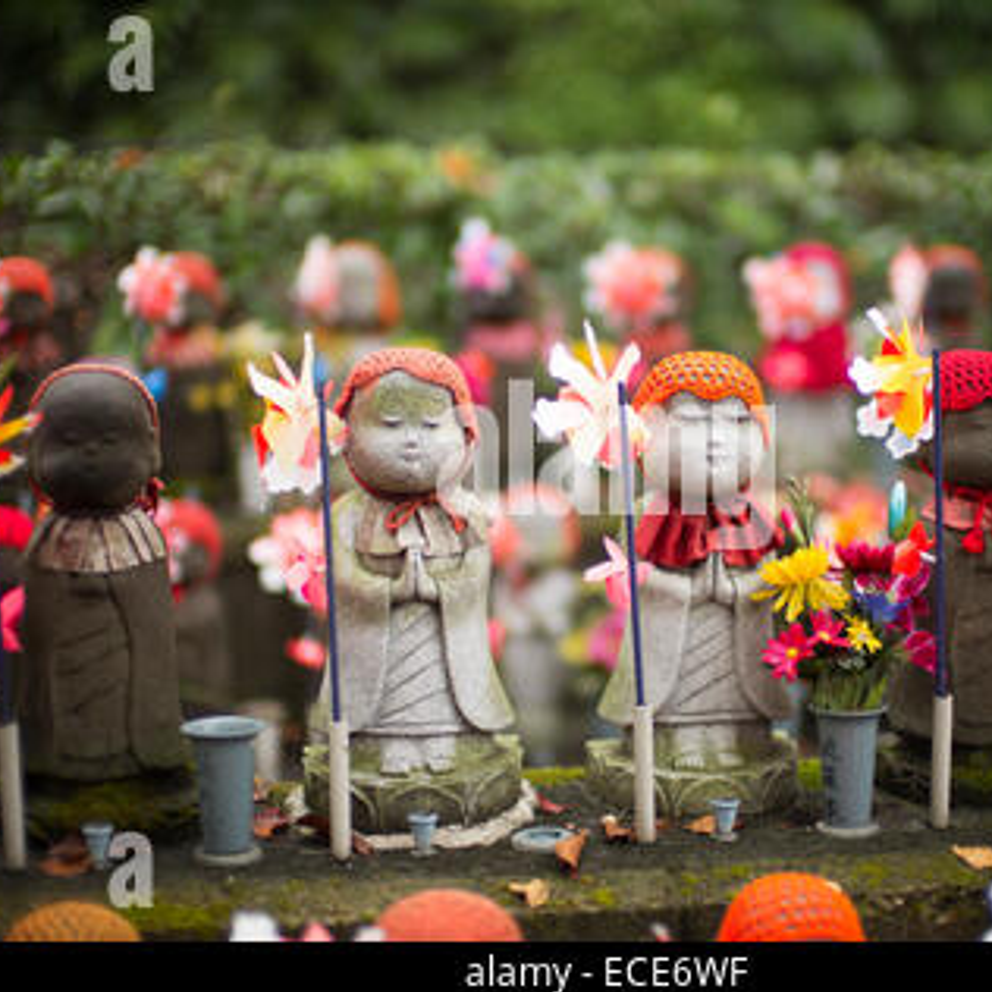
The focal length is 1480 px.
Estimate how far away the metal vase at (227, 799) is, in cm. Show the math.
Edge pixels: (223, 714), (223, 867)
Physical span ≈ 33.0 cm
Span in the image = 867 - 714 = 153 px
Depth = focal length * physical span / span in the image = 1480 * 33.0 / 153 = 319.2 cm
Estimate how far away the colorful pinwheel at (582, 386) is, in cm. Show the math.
Edge pixels: (588, 320), (588, 464)
Physical span ≈ 32.6 cm
Span in the image = 464 - 320 = 144 px
Depth = focal length * physical span / span in the image = 1480 * 32.6 / 144 = 335.1 cm
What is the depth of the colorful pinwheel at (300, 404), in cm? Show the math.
Edge pixels: (279, 353), (304, 494)
Physical span ≈ 31.7 cm
Span in the image = sqrt((304 - 279)^2 + (494 - 353)^2) = 143 px
Depth = focal length * physical span / span in the image = 1480 * 31.7 / 143 = 328.1 cm
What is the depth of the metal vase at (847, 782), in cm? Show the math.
Edge pixels: (849, 711), (849, 837)
Physical span ≈ 29.1 cm
Span in the image = 837 - 711 = 126 px
Depth = focal length * physical span / span in the image = 1480 * 29.1 / 126 = 341.8 cm
